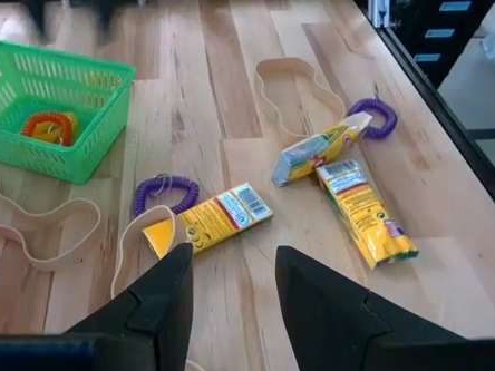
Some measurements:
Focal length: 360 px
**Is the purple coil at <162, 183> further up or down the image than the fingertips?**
up

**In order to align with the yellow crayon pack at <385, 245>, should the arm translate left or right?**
right

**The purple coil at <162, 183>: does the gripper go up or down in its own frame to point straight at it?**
down

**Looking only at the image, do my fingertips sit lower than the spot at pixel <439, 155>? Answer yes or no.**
yes

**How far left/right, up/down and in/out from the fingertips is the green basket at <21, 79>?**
19.6 cm left / 4.9 cm up / 29.4 cm forward

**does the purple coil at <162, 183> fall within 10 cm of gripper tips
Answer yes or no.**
no

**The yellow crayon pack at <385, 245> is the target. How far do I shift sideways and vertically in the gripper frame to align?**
11.9 cm right / 5.9 cm down

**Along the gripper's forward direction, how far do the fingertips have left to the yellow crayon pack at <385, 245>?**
roughly 13.2 cm

